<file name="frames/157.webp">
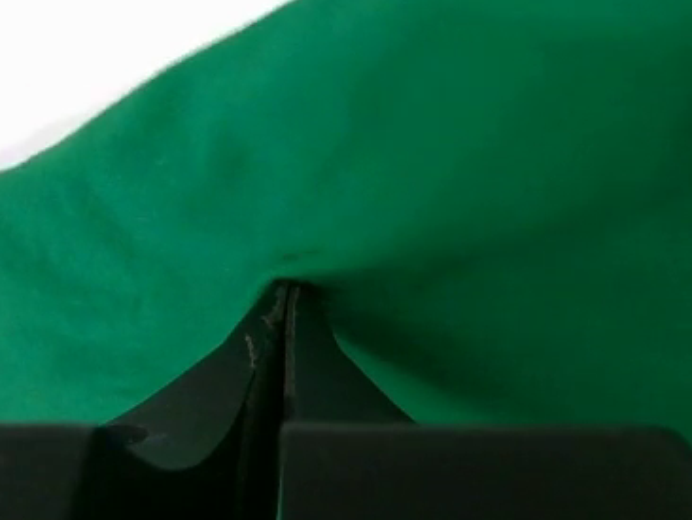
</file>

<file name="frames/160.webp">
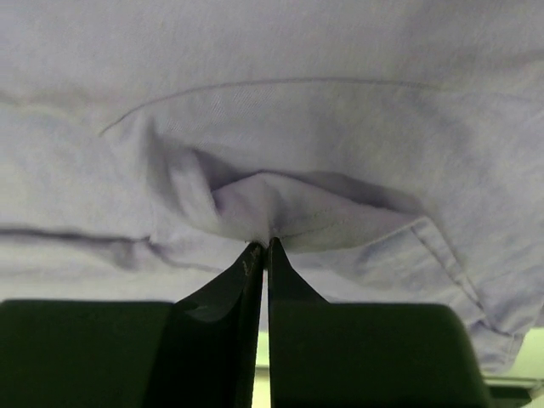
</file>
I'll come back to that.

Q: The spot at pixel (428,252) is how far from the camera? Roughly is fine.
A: The spot at pixel (428,252) sits about 161 mm away.
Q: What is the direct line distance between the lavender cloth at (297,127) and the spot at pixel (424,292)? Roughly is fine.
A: My estimate is 119 mm.
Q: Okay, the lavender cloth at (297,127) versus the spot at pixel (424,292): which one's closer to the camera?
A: It's the lavender cloth at (297,127).
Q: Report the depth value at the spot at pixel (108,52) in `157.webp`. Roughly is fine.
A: The depth is 153 mm.
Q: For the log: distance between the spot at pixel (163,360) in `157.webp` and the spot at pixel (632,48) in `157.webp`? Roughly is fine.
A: 123 mm or so.
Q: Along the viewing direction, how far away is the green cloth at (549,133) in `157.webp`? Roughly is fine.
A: 122 mm.
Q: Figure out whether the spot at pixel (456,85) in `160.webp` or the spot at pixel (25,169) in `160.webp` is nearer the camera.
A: Looks like the spot at pixel (456,85) in `160.webp`.
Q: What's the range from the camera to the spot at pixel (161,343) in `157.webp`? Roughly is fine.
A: 176 mm, roughly.
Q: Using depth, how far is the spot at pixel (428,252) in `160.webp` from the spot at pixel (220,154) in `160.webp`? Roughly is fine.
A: 109 mm
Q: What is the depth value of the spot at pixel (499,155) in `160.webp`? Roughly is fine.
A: Depth: 130 mm.
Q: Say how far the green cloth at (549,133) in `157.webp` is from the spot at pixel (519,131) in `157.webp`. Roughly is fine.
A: Close to 5 mm.
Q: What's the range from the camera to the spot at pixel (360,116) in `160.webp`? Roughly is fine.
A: Somewhere near 123 mm.
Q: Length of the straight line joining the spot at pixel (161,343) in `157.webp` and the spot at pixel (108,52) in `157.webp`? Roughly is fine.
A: Around 68 mm.
